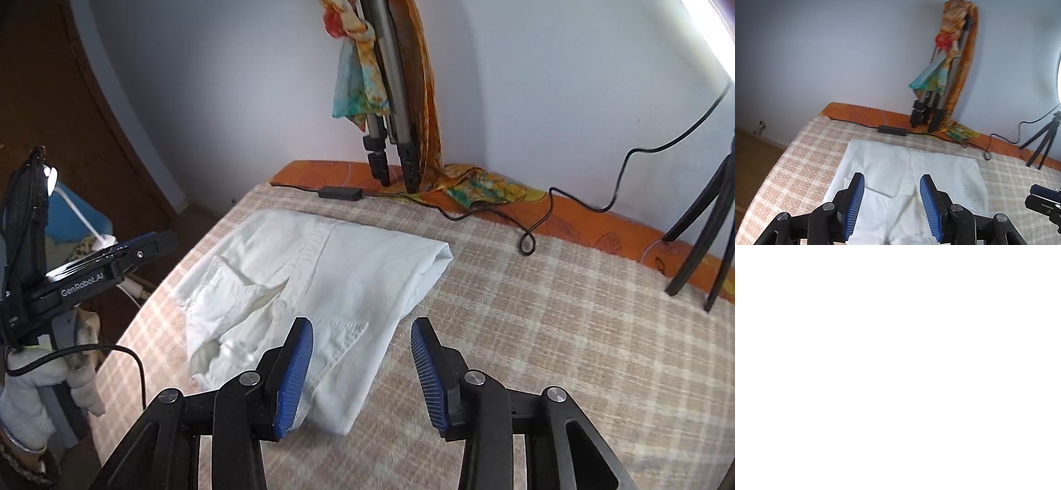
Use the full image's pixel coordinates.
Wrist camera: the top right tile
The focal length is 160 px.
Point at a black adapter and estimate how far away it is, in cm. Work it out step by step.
Pixel: (892, 128)
Edges: (877, 128), (907, 132)
Apparent span = sqrt((907 - 877)**2 + (132 - 128)**2) = 30 px
True span ~ 7.5 cm
Distance from the camera = focal length * true span / apparent span = 160 * 7.5 / 30 = 40.0 cm
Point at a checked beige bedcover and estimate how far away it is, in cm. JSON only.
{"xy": [805, 162], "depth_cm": 29.6}
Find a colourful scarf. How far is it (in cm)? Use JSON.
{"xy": [942, 64], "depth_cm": 29.1}
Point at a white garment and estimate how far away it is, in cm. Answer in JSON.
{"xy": [914, 170], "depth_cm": 31.9}
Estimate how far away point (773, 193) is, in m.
0.228
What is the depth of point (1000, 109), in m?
0.380
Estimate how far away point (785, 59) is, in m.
0.420
